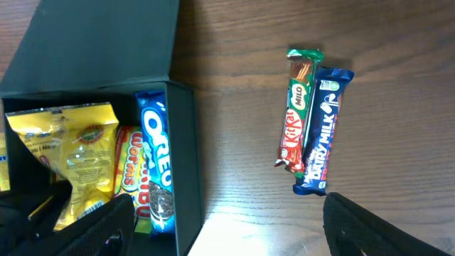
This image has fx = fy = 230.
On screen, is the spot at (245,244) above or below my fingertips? below
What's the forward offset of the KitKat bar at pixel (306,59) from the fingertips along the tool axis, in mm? 186
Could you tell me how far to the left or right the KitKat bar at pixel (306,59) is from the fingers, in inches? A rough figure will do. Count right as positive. +3
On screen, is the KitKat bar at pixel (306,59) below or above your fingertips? above
